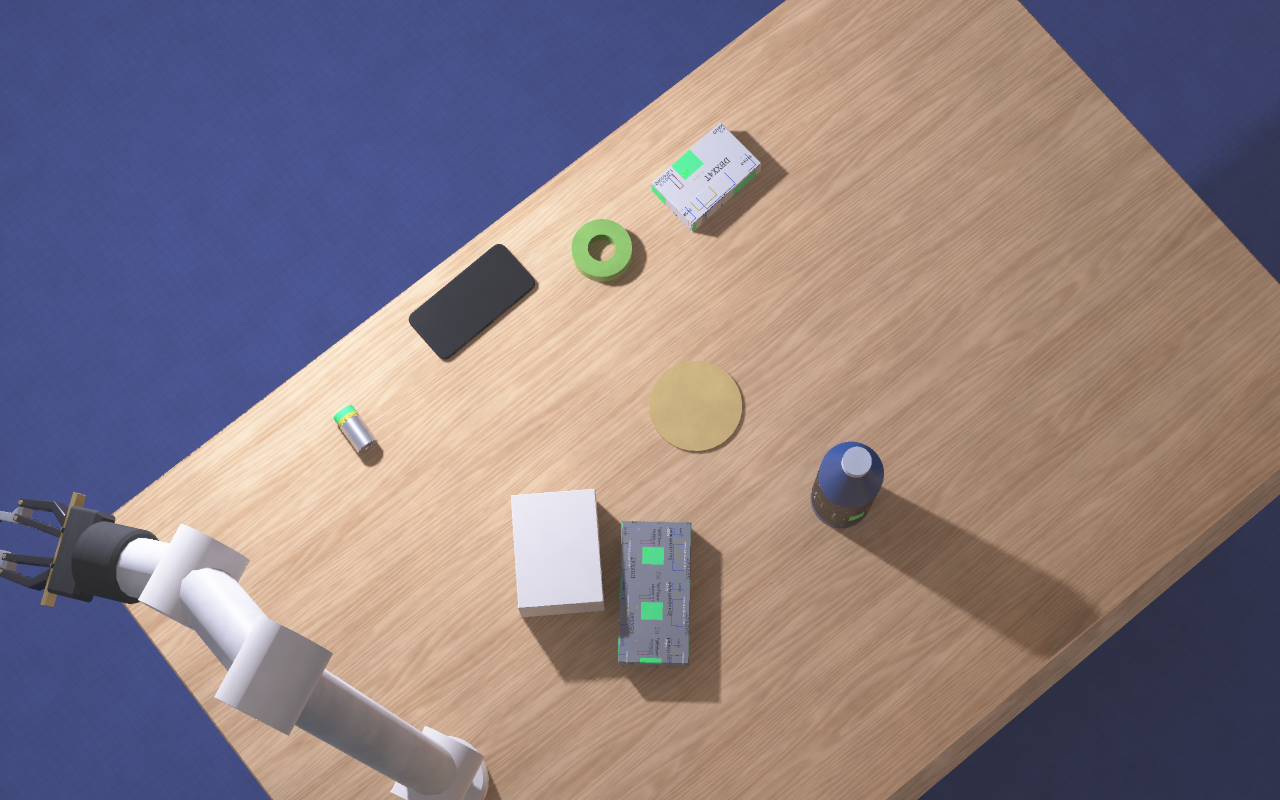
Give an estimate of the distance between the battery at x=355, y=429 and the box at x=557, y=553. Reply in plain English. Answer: Straight line: 0.27 m.
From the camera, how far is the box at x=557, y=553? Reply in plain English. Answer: About 2.36 m from the camera.
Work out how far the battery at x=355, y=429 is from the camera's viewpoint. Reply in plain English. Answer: It's about 2.44 m away.
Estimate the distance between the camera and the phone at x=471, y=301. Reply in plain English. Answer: It's 2.49 m away.
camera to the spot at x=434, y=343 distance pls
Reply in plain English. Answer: Estimated at 2.48 m.
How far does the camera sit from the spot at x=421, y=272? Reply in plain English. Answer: The depth is 3.35 m.
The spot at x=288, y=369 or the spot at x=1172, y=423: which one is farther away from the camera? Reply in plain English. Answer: The spot at x=288, y=369 is more distant.
